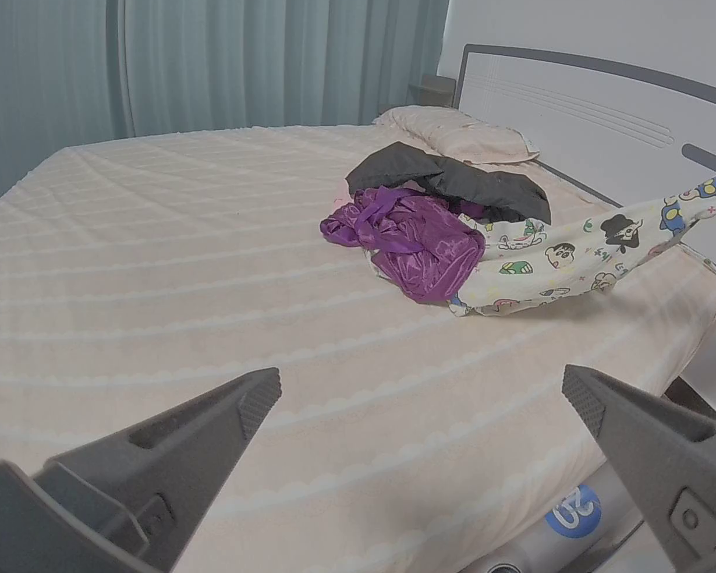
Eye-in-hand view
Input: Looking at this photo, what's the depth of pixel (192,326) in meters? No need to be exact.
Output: The camera is 0.40 m from pixel (192,326).
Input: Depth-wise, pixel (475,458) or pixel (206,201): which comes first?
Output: Pixel (475,458), it seems.
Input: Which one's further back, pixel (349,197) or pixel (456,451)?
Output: My answer is pixel (349,197).
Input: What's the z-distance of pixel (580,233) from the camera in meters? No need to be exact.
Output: It's about 0.32 m away.
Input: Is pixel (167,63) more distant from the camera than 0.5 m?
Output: Yes.
